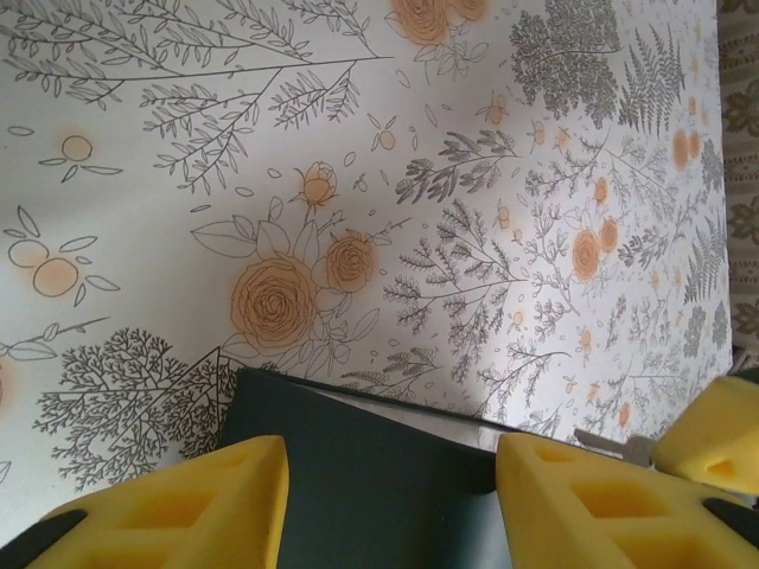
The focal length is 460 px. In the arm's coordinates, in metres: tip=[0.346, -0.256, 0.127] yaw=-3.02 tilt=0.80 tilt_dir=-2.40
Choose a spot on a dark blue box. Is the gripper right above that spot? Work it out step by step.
Dark blue box: at (356, 449)
Spot straight below the gripper: (209, 372)
Error right in the image ≈ 0.010 m
Error up in the image ≈ -0.009 m
Image right, in the arm's axes = (cos(yaw), sin(yaw)) = (cos(-3.02), sin(-3.02)) = (-0.993, -0.121)
Image up, in the arm's axes = (-sin(yaw), cos(yaw)) = (0.121, -0.993)
Move = error right × image right + error up × image up = 0.010 × (-0.993, -0.121) + (-0.009) × (0.121, -0.993) = (-0.011, 0.008) m
Target = tip + move = (0.346, -0.256) + (-0.011, 0.008) = (0.335, -0.248) m
Distance to move = √((-0.011)² + 0.008²) = 0.014 m
Lined up (within 0.02 m)? 0.014 < 0.02, so yes
